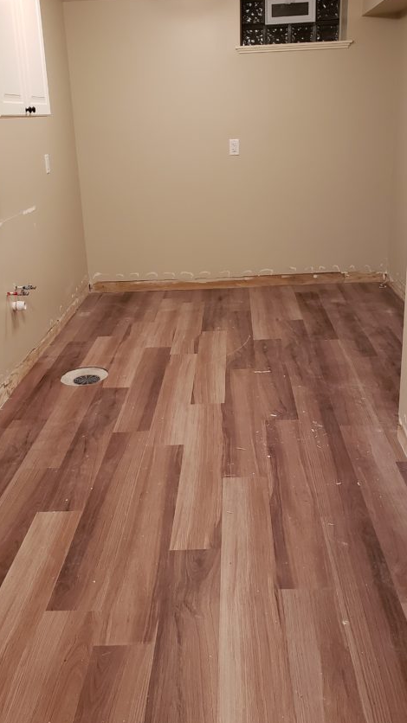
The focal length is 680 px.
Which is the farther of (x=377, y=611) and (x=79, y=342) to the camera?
(x=79, y=342)

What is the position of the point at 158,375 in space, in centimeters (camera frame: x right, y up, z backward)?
(-26, -8, -391)

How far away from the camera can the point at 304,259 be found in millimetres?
5688

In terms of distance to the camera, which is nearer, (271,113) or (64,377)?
(64,377)

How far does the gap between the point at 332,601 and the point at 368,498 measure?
62cm

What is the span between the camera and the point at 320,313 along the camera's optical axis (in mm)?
4936

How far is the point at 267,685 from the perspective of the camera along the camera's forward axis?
1821 millimetres

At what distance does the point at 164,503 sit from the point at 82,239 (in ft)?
11.2

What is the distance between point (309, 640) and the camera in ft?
6.44

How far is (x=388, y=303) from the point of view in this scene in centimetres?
509

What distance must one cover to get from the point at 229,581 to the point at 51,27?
13.4 ft

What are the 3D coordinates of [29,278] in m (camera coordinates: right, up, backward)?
(-1.08, 0.52, -4.17)

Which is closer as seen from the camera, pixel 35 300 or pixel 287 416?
pixel 287 416

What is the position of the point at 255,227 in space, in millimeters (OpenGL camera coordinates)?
(430, 1107, -5598)

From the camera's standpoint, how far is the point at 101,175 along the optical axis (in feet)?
18.0

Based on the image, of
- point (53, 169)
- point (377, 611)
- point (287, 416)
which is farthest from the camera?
point (53, 169)

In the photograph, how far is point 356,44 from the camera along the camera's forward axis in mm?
5110

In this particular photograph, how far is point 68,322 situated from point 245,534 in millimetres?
2934

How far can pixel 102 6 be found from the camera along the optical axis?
5003mm

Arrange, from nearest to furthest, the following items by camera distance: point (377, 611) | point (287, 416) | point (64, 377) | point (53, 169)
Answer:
point (377, 611) → point (287, 416) → point (64, 377) → point (53, 169)

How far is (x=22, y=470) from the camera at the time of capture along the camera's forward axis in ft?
9.67

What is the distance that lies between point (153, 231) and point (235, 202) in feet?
2.32

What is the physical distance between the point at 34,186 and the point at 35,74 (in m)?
1.19
